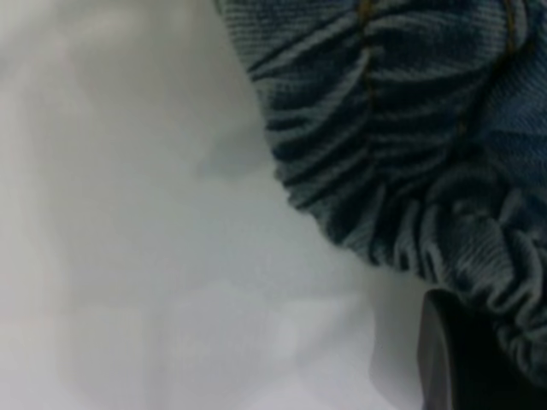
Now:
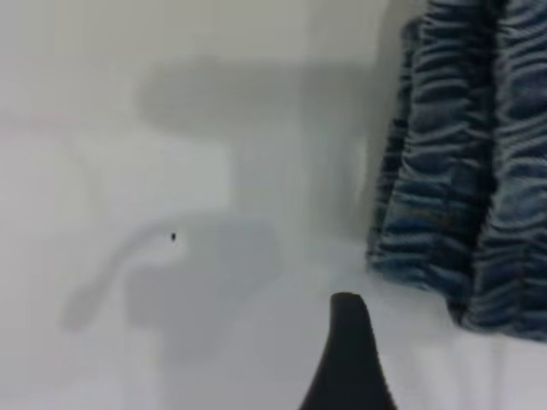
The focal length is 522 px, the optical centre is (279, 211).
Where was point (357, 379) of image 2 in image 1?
on the gripper
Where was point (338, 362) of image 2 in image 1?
on the gripper
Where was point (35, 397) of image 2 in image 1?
out of view
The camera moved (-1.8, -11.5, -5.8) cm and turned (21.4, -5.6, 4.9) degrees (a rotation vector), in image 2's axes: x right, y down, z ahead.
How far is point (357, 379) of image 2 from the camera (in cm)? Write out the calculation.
Match in image 1: it moves with the camera, so can't triangulate
Depth by eye: about 8.9 cm
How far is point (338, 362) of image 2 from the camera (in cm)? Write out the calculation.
Match in image 1: it moves with the camera, so can't triangulate
Depth by eye: about 9.4 cm
